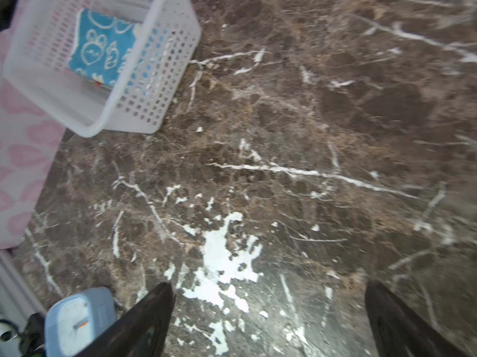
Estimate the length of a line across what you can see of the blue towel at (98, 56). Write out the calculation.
Actual size ≈ 13.1 cm
Edge pixels: (92, 80), (110, 16)
Size in pixels = √((110 - 92)² + (80 - 16)²) = 66 px
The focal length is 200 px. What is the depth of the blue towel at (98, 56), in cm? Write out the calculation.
Depth = focal length · actual size / size in pixels = 200 · 13.1 / 66 = 39.7 cm
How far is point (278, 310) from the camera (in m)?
0.25
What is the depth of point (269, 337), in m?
0.24
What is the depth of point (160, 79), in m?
0.31
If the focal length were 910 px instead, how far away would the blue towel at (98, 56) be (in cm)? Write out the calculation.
Depth = focal length · actual size / size in pixels = 910 · 13.1 / 66 = 180.6 cm
